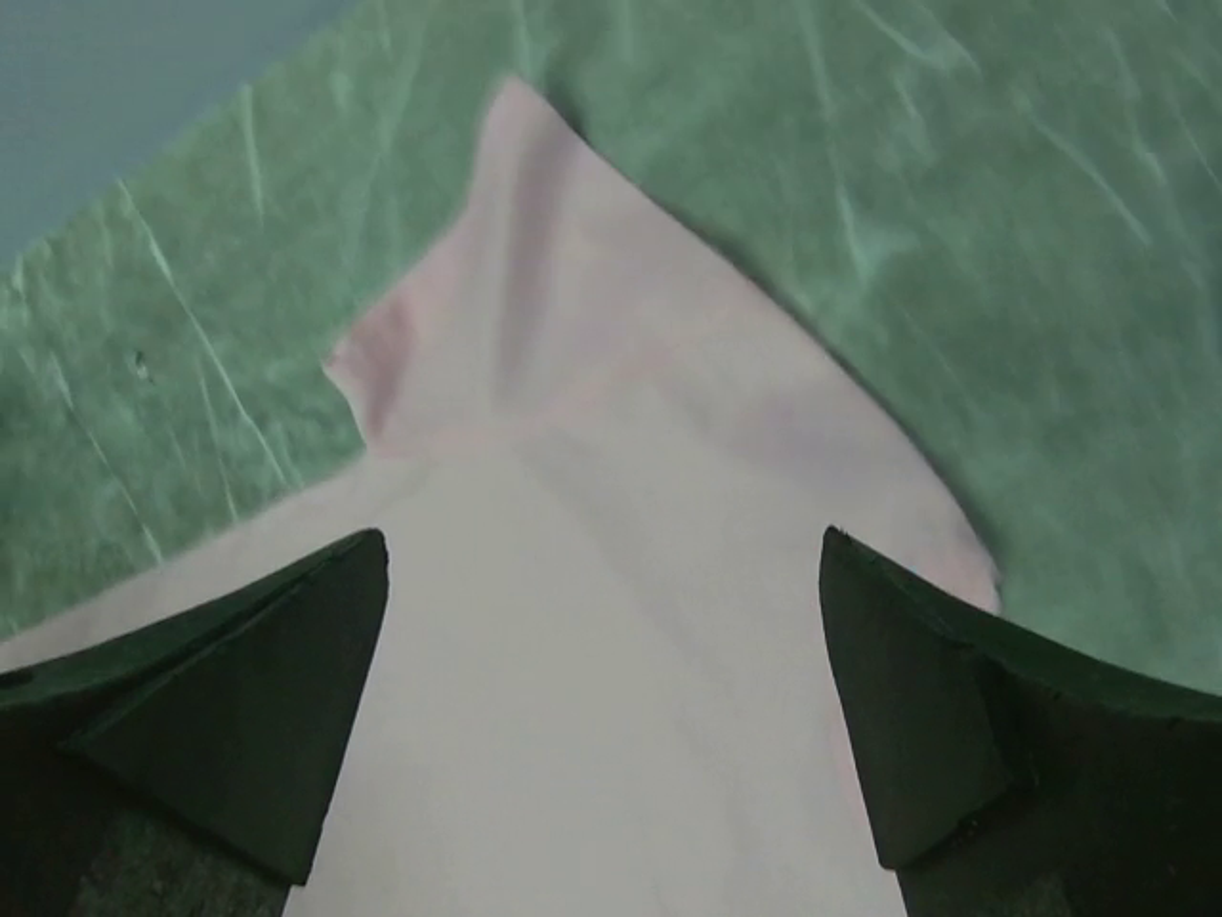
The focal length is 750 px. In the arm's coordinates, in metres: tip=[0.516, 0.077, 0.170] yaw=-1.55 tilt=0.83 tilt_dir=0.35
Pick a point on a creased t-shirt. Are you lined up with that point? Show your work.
Creased t-shirt: at (617, 453)
Spot straight below the gripper: (746, 463)
Error right in the image: about -0.053 m
Error up in the image: about 0.002 m
Image right, in the arm's axes = (cos(yaw), sin(yaw)) = (cos(-1.55), sin(-1.55)) = (0.021, -1.000)
Image up, in the arm's axes = (-sin(yaw), cos(yaw)) = (1.000, 0.021)
Move = error right * image right + error up * image up = -0.053 * (0.021, -1.000) + 0.002 * (1.000, 0.021) = (0.001, 0.053) m
New position = tip + move = (0.516, 0.077) + (0.001, 0.053) = (0.517, 0.130) m
Distance to move = sqrt(0.001^2 + 0.053^2) = 0.053 m
Lined up (within 0.02 m)? 0.053 >= 0.02, so no
